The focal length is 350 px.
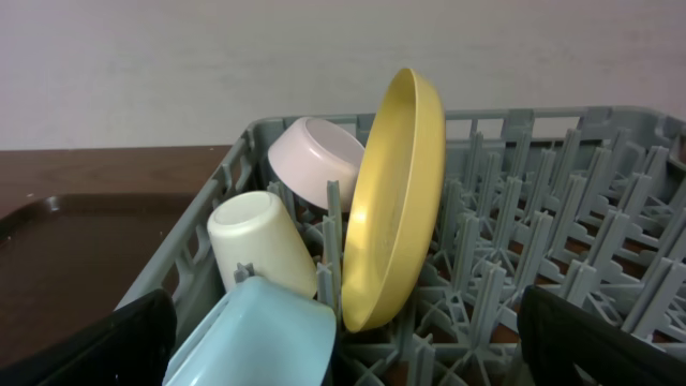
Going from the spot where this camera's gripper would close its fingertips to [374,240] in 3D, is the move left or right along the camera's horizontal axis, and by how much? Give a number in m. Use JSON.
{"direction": "right", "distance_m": 0.028}

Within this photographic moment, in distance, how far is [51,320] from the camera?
1.005ft

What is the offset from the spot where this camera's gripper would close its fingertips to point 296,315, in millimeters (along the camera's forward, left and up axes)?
(71, 21, -24)

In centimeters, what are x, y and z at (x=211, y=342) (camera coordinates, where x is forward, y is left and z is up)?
(14.4, 5.3, -6.3)

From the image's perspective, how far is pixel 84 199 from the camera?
47.1cm

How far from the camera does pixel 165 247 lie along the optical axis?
0.23m

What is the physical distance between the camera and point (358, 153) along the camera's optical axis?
371mm

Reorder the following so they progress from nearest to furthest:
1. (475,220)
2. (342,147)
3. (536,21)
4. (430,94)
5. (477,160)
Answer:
1. (430,94)
2. (475,220)
3. (342,147)
4. (477,160)
5. (536,21)

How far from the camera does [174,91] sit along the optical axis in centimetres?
59.2

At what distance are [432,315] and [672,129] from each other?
0.38 m

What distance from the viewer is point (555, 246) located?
34.0cm

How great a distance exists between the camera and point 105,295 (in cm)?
32.8

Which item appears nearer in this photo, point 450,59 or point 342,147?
point 342,147

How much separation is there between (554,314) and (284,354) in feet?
0.36

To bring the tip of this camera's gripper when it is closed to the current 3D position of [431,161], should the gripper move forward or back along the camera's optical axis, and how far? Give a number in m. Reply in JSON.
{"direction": "forward", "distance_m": 0.071}

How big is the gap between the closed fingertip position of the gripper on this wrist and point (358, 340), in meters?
0.19

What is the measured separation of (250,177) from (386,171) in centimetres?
17.3

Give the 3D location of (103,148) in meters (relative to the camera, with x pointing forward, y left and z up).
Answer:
(0.652, 0.447, 0.081)

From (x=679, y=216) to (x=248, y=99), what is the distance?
57.5cm

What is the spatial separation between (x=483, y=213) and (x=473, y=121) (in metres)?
0.12

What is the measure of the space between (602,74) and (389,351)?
55.9 centimetres

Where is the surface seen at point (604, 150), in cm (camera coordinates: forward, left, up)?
(37.6, -28.9, 4.4)

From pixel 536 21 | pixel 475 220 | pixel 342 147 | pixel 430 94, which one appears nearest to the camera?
pixel 430 94

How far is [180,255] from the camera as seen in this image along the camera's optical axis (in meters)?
0.24

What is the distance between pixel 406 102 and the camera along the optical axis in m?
0.26

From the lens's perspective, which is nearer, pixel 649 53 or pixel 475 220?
pixel 475 220
